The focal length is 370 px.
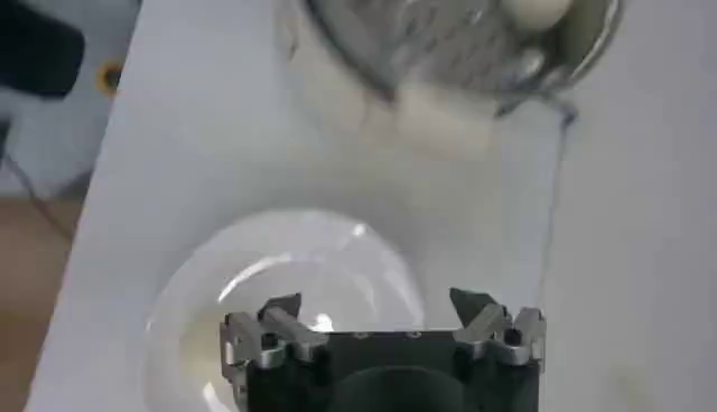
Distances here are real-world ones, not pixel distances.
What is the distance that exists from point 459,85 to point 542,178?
0.949 ft

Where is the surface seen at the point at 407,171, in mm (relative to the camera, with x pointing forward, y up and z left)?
(481, 52, -61)

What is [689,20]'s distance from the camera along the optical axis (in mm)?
460

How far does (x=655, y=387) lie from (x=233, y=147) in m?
0.53

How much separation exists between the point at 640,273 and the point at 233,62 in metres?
0.53

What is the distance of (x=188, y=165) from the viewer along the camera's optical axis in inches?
15.54

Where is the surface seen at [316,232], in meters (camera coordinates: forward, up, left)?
(0.415, -0.024, 0.051)

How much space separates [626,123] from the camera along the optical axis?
0.50m

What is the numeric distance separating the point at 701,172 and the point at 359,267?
0.39m

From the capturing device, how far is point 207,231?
398 millimetres

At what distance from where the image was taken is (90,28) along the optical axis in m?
0.78

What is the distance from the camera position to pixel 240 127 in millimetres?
414

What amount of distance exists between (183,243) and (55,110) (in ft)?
2.15

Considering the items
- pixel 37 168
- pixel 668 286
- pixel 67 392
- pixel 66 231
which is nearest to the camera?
pixel 67 392

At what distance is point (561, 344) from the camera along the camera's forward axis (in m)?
0.50

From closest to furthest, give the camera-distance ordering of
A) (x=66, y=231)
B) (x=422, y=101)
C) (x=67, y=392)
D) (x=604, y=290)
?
(x=422, y=101)
(x=67, y=392)
(x=604, y=290)
(x=66, y=231)

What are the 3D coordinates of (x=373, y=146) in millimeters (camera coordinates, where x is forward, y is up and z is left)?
(467, 83, -16)

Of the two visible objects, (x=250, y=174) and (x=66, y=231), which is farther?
(x=66, y=231)

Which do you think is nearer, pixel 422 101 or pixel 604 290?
pixel 422 101

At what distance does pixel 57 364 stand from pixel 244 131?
296mm

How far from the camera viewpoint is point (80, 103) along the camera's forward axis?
0.79m

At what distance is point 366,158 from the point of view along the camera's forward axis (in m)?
0.46

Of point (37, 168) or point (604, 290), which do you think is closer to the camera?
point (604, 290)
